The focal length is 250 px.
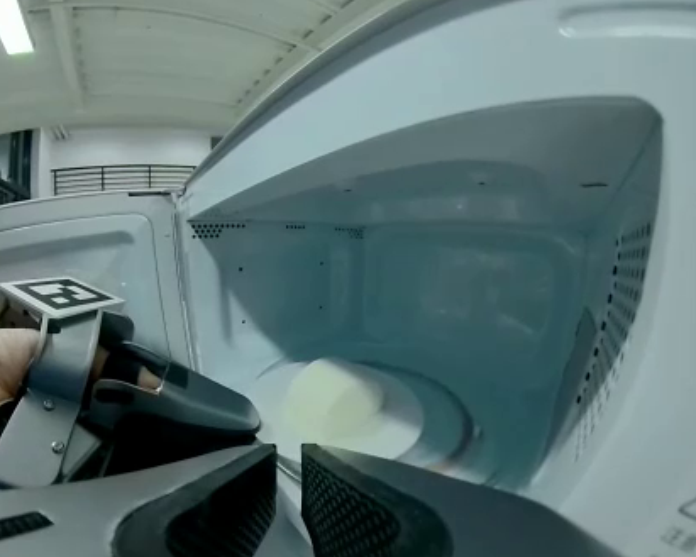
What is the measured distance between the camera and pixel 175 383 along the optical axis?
4.47 inches

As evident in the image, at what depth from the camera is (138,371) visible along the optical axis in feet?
0.351

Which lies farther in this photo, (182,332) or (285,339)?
(285,339)

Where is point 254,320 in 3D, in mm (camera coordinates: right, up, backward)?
(-109, -49, -285)

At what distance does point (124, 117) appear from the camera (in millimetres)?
2077

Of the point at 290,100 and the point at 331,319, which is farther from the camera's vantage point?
the point at 331,319

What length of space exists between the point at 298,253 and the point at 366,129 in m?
0.256

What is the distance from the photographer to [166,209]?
195 millimetres

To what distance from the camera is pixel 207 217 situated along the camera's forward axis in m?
0.212

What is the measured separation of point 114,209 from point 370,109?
0.223 metres

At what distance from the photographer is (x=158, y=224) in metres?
0.192

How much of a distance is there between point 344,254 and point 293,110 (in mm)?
290

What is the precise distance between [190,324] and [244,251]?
0.317 ft

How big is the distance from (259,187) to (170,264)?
0.485 feet

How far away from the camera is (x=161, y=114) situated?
2286 mm

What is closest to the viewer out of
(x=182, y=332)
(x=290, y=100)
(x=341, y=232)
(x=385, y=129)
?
(x=385, y=129)

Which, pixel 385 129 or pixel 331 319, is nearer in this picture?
pixel 385 129

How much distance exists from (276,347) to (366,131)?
0.295 m

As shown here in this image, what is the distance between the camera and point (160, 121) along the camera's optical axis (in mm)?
2428

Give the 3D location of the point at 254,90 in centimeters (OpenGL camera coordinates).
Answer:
(-92.8, 218.8, -252.0)

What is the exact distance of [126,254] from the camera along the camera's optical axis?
0.178 meters

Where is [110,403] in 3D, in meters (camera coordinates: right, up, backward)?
(-0.118, -0.062, -0.084)

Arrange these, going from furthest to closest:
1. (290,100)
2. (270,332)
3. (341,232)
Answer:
(341,232) → (270,332) → (290,100)
